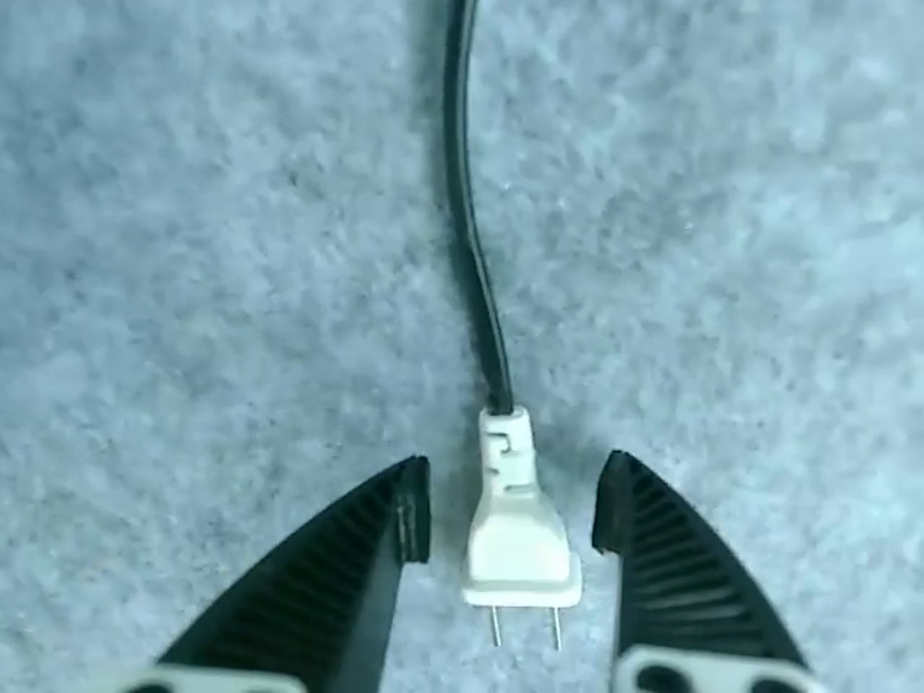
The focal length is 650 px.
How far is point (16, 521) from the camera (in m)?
0.140
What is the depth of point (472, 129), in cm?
10.4
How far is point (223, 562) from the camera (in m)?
0.146
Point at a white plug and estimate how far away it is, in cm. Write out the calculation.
Position in the image: (521, 562)
Edge pixels: (472, 523), (565, 532)
Span in pixels = √((565 − 472)² + (532 − 523)²) = 93 px
Real span ≈ 1.8 cm
Distance from the camera = focal length × real span / span in pixels = 650 × 1.8 / 93 = 12.6 cm
